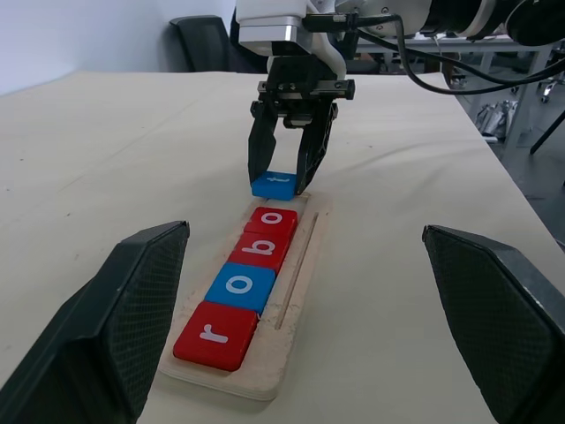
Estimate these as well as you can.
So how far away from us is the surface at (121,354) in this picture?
roughly 2.4 in
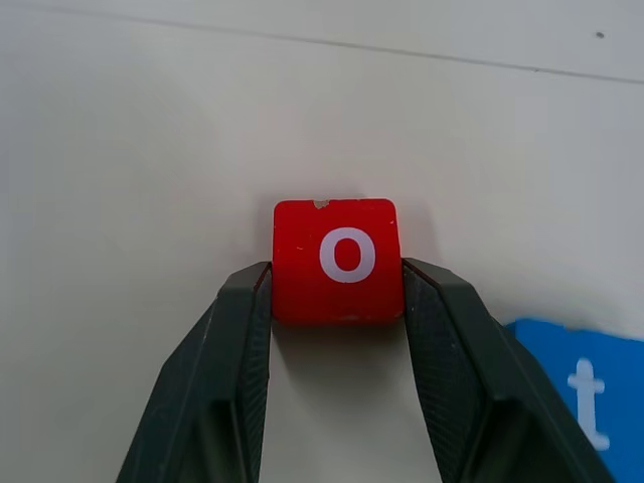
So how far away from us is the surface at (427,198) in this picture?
roughly 4.7 in
